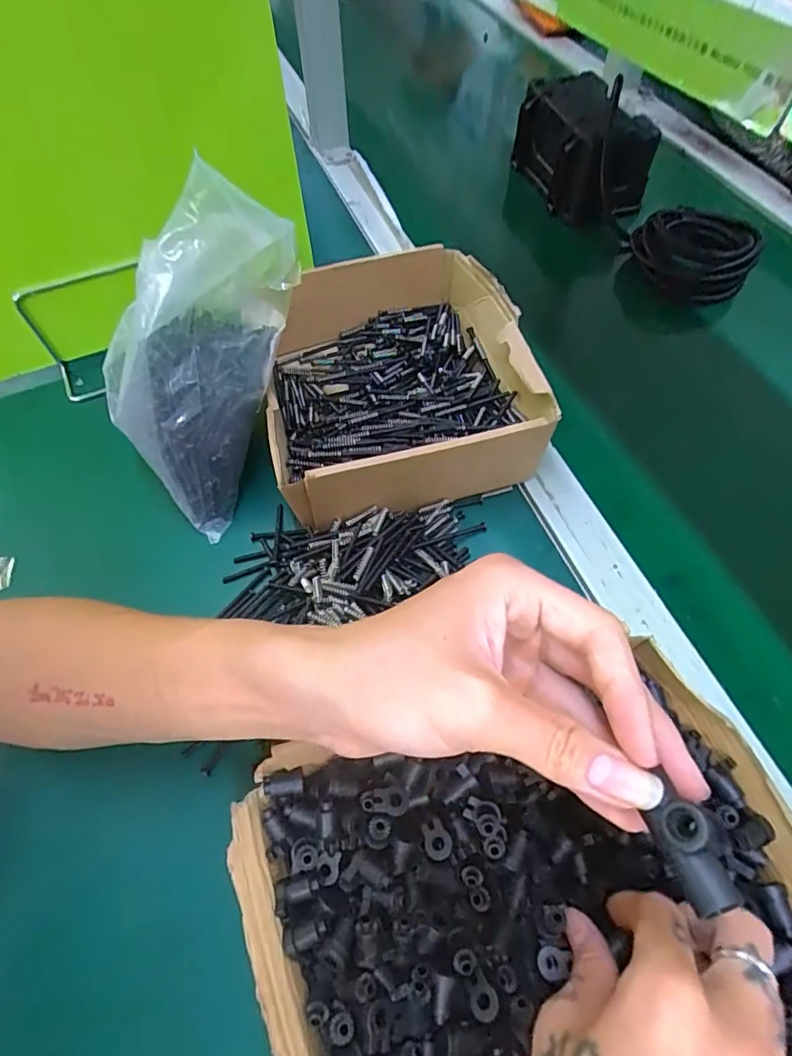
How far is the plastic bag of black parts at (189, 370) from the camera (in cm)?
35.6
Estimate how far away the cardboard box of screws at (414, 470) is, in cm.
42.2
